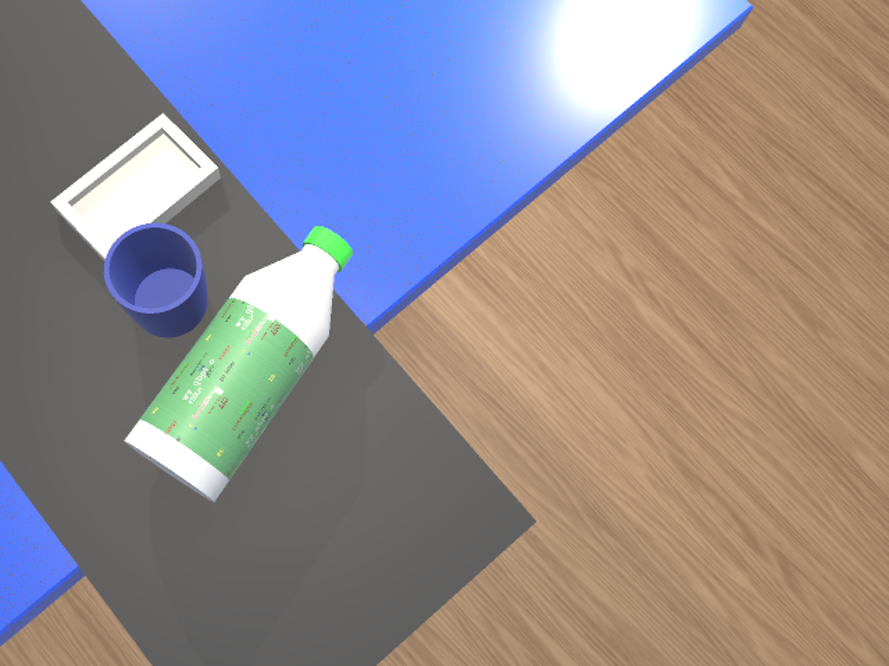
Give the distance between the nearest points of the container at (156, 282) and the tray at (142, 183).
0.7 inches
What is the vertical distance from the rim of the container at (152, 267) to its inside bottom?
2.3 inches
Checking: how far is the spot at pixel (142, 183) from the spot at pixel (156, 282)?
2.7 inches
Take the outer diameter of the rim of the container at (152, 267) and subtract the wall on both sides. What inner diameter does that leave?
2.0 inches
